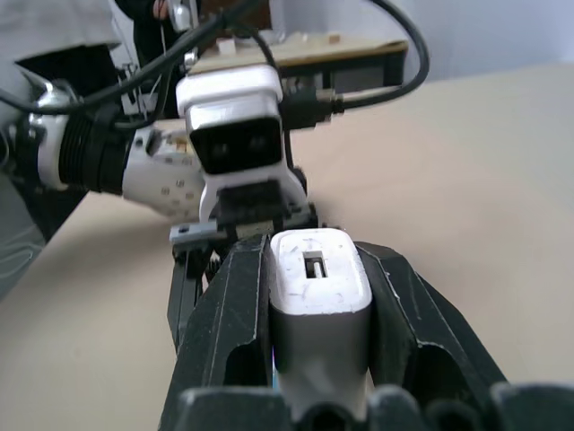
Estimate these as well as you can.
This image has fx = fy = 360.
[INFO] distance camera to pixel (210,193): 0.185 meters
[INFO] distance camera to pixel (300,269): 0.081 meters
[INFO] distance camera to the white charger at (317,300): 0.072 meters
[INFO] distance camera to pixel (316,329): 0.071 meters
